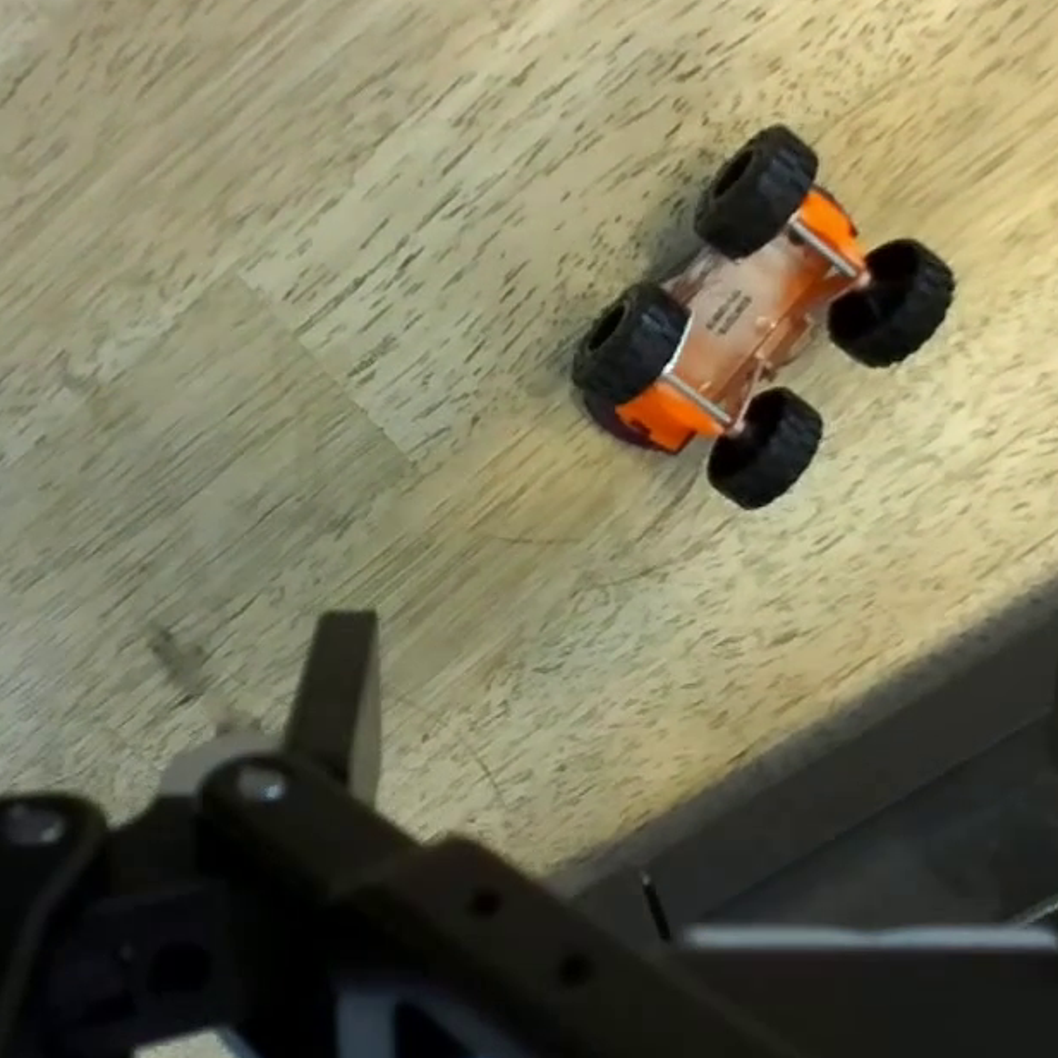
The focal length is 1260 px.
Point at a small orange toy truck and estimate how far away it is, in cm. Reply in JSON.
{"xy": [694, 339], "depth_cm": 29.4}
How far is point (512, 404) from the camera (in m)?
0.311
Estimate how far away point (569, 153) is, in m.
0.287
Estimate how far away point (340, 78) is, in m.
0.278
